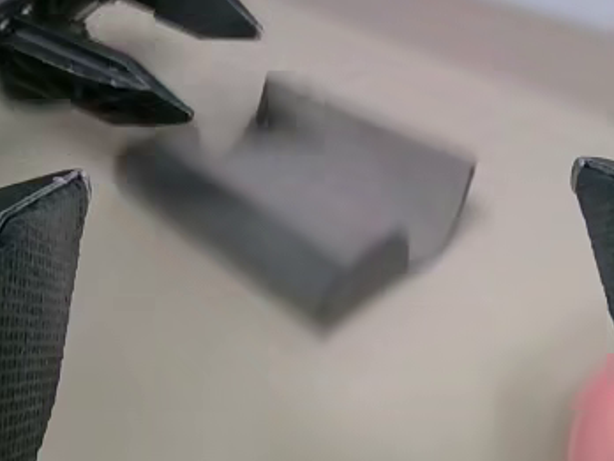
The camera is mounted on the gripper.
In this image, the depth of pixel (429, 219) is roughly fourteen inches.
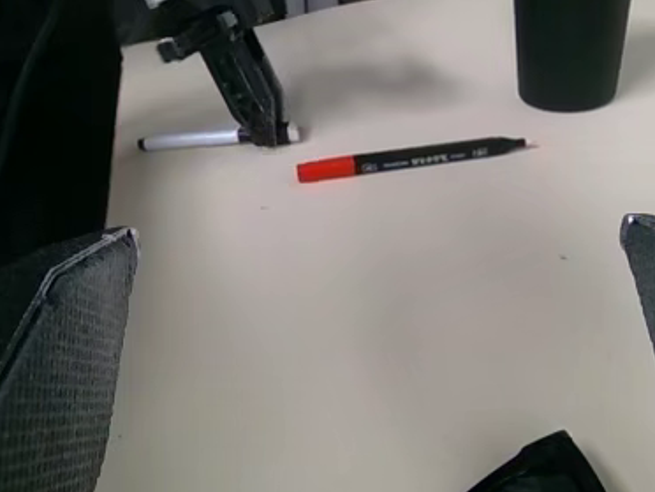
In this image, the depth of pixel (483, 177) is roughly fifteen inches.
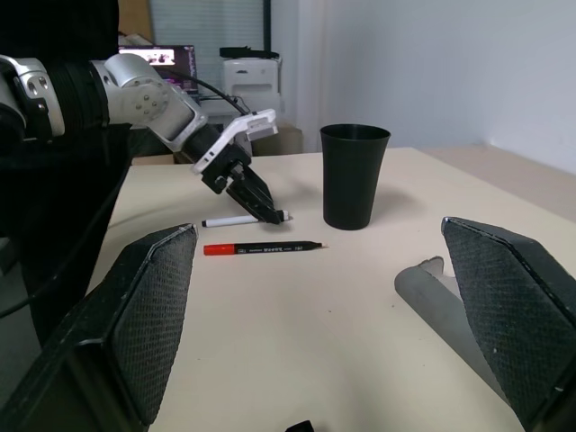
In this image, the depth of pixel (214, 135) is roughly seventeen inches.
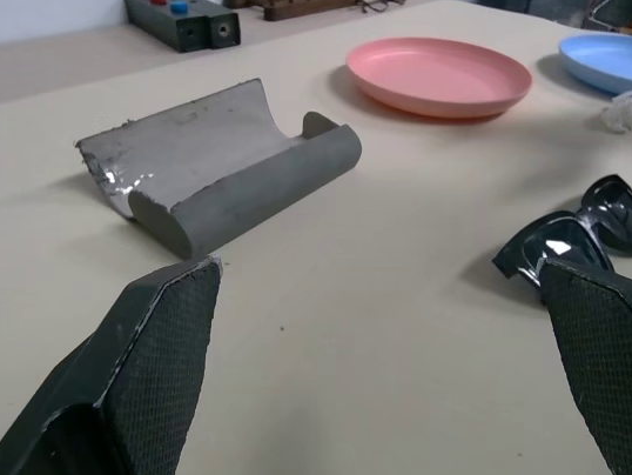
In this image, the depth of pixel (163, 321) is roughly three inches.
